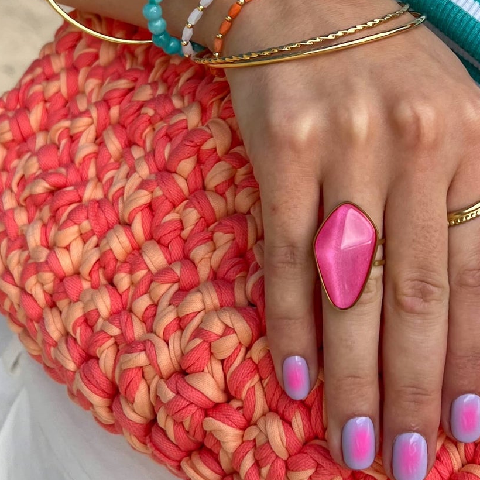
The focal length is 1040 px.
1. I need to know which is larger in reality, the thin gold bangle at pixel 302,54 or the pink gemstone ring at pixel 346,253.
I think the thin gold bangle.
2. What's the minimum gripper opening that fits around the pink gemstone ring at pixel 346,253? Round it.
My estimate is 0.02 m.
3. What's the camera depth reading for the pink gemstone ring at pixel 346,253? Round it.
0.28 m, roughly.
